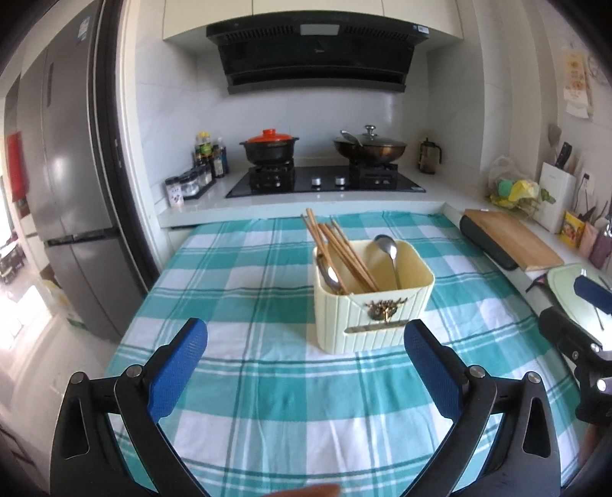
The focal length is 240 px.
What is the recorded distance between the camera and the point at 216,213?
730mm

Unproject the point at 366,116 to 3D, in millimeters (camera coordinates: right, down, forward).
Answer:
(326, -715, 1062)

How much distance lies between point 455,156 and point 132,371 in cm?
123.1

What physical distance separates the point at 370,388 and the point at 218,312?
0.297m

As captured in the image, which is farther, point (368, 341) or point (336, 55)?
point (336, 55)

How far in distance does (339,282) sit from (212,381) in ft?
0.791

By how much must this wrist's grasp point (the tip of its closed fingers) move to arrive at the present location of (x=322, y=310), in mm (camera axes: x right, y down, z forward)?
(24, 39, 168)

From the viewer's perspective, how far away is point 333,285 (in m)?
0.330

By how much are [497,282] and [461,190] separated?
584 mm

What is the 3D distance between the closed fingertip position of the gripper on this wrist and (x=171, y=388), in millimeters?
81

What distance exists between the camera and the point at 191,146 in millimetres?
963

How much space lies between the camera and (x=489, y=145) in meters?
0.662

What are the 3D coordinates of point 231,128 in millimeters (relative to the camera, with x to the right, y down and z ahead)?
(-380, -658, 1080)

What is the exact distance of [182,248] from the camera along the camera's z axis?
0.624 meters

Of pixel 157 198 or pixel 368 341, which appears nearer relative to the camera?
pixel 368 341

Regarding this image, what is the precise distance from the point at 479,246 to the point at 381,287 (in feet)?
1.307

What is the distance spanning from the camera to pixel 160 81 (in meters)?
0.606

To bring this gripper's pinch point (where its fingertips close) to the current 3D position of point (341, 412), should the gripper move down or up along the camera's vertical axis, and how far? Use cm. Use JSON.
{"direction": "down", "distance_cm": 17.2}

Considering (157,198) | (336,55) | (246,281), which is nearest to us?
(246,281)

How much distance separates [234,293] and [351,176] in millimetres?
724

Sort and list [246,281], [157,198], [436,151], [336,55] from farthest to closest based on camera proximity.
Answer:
1. [436,151]
2. [336,55]
3. [157,198]
4. [246,281]

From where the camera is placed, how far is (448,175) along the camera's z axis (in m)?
0.961

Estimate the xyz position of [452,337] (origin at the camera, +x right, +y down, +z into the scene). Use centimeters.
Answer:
(25.6, 14.6, 33.3)

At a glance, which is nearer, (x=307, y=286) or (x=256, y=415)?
(x=256, y=415)

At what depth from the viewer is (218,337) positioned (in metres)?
0.366

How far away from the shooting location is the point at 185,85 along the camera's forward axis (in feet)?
2.657

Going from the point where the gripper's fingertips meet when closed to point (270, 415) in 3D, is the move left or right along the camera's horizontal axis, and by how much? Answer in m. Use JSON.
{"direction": "left", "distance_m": 0.044}
